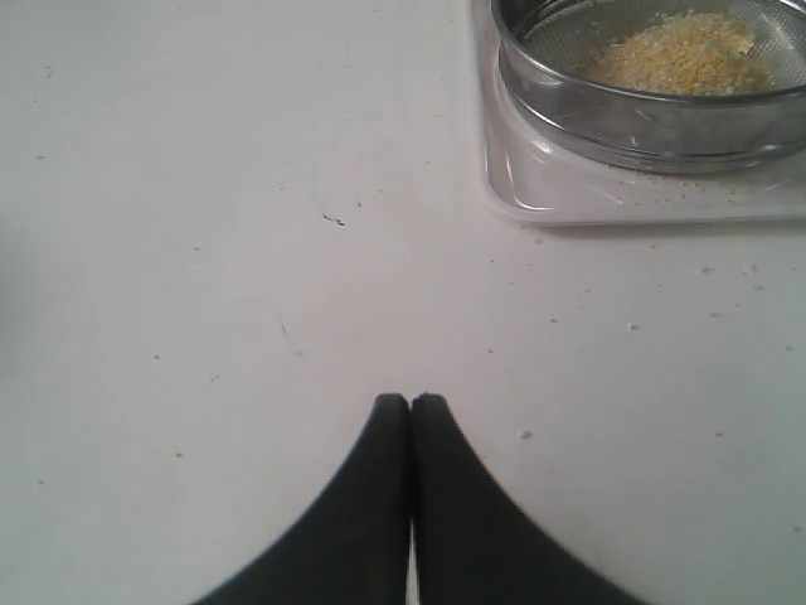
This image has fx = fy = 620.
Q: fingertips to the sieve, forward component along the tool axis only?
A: About 0.203 m.
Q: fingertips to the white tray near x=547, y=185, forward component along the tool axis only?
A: About 0.216 m.
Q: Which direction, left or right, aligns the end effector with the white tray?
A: Right.
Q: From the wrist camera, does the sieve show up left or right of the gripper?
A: Right.
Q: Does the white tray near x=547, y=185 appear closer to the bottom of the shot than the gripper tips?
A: No.
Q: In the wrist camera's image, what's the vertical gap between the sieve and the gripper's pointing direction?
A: 0.032 m up.
